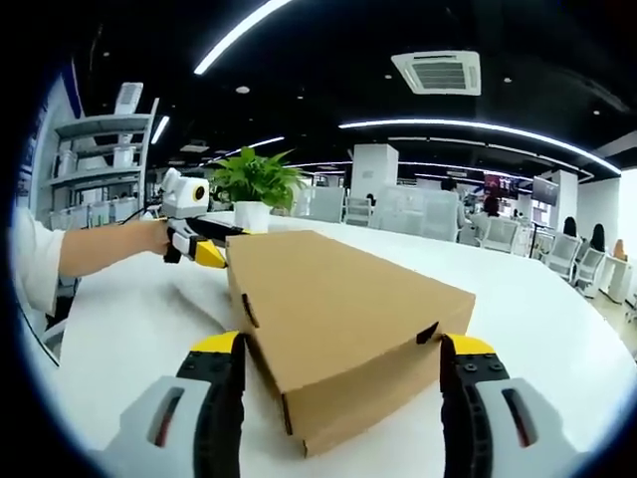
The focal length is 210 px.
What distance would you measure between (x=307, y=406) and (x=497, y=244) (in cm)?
271.2

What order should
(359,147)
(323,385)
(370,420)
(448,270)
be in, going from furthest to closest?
(359,147), (448,270), (370,420), (323,385)

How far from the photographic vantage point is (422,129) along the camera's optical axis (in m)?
3.894

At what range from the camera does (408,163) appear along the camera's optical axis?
5281mm

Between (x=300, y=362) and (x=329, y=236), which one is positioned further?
(x=329, y=236)

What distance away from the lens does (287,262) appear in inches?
7.83

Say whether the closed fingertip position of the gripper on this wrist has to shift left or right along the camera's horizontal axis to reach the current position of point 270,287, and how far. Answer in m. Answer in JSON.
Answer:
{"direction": "left", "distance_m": 0.058}

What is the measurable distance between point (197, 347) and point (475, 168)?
624.9 cm

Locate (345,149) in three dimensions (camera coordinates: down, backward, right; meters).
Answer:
(-2.300, -4.869, 0.269)

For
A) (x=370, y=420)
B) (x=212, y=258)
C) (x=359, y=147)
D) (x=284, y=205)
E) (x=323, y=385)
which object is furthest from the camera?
(x=359, y=147)

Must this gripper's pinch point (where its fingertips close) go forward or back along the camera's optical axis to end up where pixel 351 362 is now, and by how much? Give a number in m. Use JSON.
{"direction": "back", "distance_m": 0.049}

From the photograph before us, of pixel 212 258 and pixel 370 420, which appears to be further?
pixel 212 258

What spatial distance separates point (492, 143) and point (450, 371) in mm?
5498

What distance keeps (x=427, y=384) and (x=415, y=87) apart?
9.764 feet

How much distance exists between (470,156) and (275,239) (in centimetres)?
612.6

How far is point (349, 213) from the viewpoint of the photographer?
359.2cm

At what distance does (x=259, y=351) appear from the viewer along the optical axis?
0.088 meters

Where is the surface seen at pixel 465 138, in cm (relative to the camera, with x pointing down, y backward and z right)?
(-239.9, -374.2, 302.2)

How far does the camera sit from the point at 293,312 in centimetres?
11.6

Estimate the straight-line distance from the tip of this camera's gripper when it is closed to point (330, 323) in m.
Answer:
0.027

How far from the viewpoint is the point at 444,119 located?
2919mm

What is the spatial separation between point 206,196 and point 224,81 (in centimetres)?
329.2

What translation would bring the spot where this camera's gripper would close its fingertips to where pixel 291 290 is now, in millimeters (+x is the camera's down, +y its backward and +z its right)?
(-21, -16, -42)

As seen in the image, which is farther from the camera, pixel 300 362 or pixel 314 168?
pixel 314 168

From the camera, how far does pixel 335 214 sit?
77.16 inches

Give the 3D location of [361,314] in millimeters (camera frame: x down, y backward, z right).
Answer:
(42, -117, 16)

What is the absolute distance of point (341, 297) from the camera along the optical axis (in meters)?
0.137
